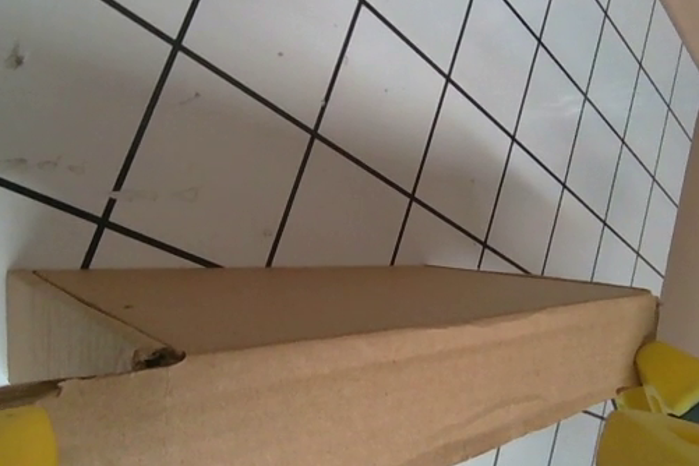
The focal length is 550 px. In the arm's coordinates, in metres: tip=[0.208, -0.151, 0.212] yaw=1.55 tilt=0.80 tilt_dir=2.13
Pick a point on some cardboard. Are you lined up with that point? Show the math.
Cardboard: pixel (257, 399)
Where the gripper would land if lowered straight down: (207, 377)
Error right in the picture: about 0.013 m
Error up in the picture: about -0.008 m
Picture right, in the arm's axes = (cos(yaw), sin(yaw)) = (cos(1.55), sin(1.55)) = (0.021, 1.000)
Picture up, in the arm's axes = (-sin(yaw), cos(yaw)) = (-1.000, 0.021)
Move = error right * picture right + error up * picture up = 0.013 * (0.021, 1.000) + (-0.008) * (-1.000, 0.021) = (0.008, 0.013) m
New position = tip + move = (0.208, -0.151) + (0.008, 0.013) = (0.216, -0.138) m
Distance to move = sqrt(0.008^2 + 0.013^2) = 0.015 m
Lined up (within 0.02 m)? 0.015 < 0.02, so yes
